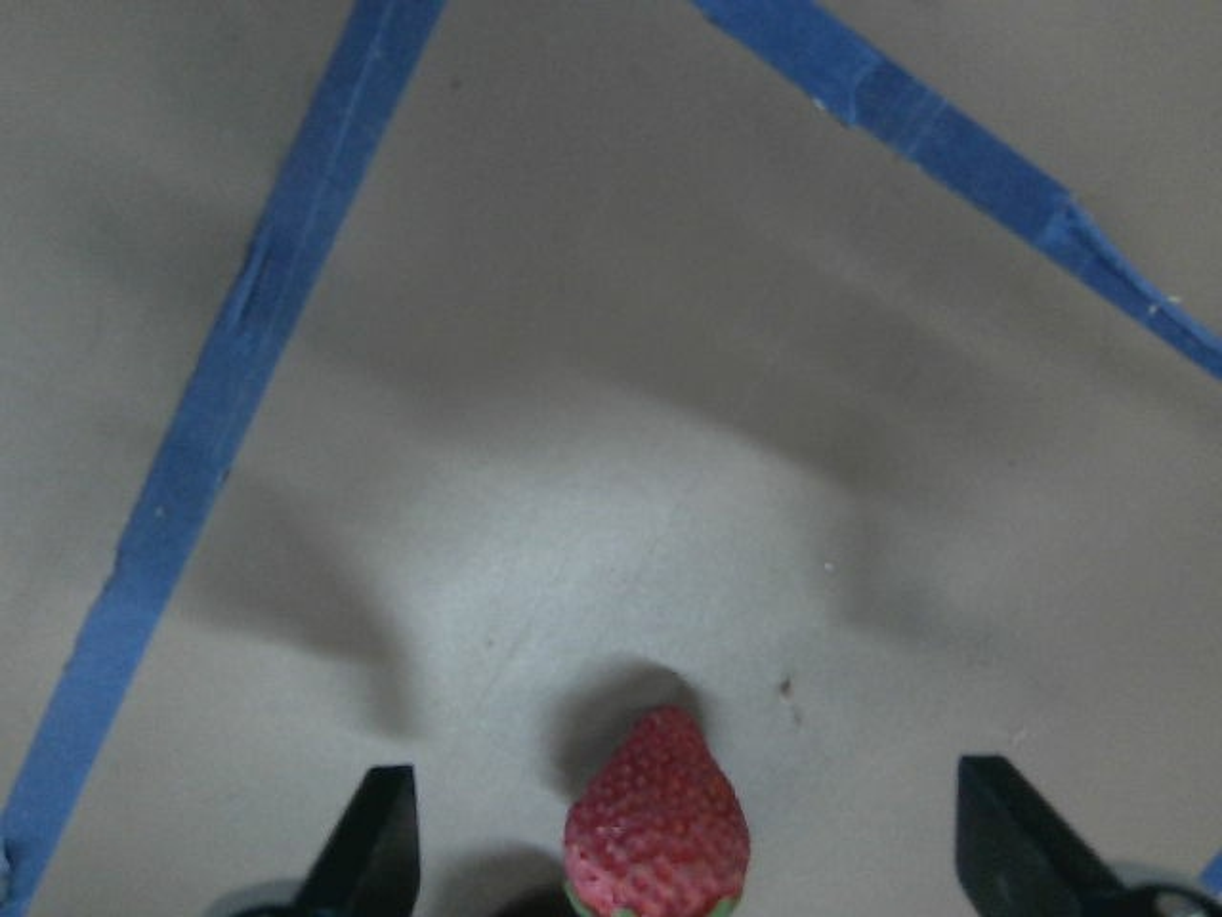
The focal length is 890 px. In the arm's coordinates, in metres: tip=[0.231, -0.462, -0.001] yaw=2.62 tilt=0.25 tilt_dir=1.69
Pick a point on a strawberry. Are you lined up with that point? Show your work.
Strawberry: at (655, 831)
Going straight down, the gripper lands at: (681, 780)
Gap right in the image ~ -0.007 m
Gap up in the image ~ 0.003 m
Image right, in the arm's axes = (cos(yaw), sin(yaw)) = (cos(2.62), sin(2.62)) = (-0.867, 0.498)
Image up, in the arm's axes = (-sin(yaw), cos(yaw)) = (-0.498, -0.867)
Move = gap right * image right + gap up * image up = -0.007 * (-0.867, 0.498) + 0.003 * (-0.498, -0.867) = (0.005, -0.006) m
New position = tip + move = (0.231, -0.462) + (0.005, -0.006) = (0.236, -0.468) m
Distance to move = sqrt(0.005**2 + (-0.006)**2) = 0.008 m
Lined up (within 0.02 m)? 0.008 < 0.02, so yes
